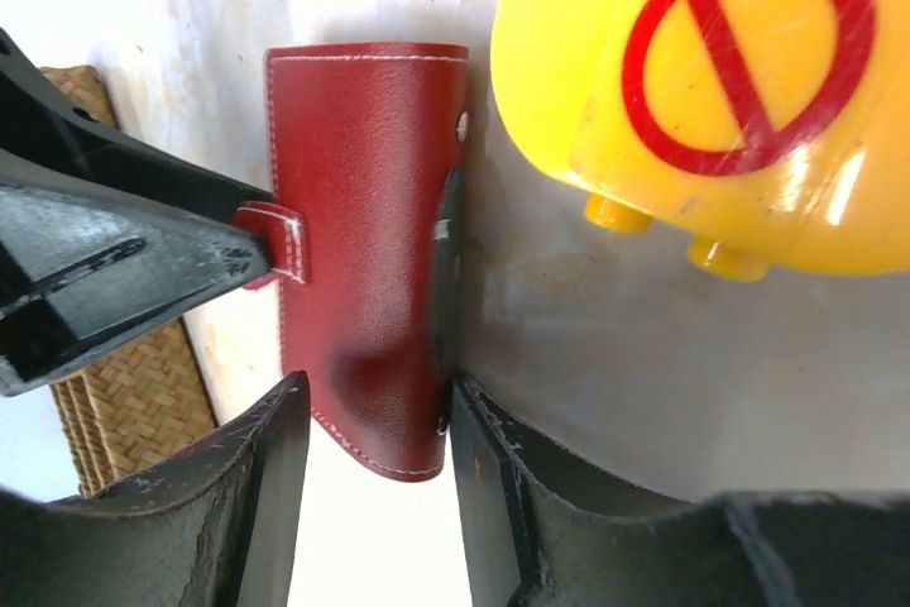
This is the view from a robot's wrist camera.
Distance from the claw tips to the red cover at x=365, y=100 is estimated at 7.2 cm.
